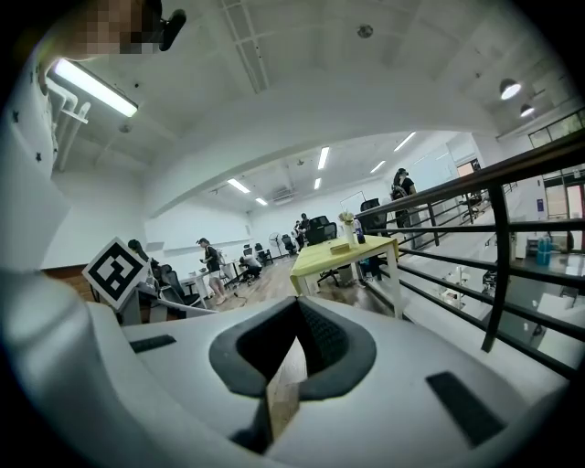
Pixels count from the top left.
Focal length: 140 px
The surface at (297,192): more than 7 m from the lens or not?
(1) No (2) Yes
1
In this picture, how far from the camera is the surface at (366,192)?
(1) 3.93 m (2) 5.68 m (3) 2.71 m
2
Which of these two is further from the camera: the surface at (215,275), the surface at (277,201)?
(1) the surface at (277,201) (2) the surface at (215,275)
1
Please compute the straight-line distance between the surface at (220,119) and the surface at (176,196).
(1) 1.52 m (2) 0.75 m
1
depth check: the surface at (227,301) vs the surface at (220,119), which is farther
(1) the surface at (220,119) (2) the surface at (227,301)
2
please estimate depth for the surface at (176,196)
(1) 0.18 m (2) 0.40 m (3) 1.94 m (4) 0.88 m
3
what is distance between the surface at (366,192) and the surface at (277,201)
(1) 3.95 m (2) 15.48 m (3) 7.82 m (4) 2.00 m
1
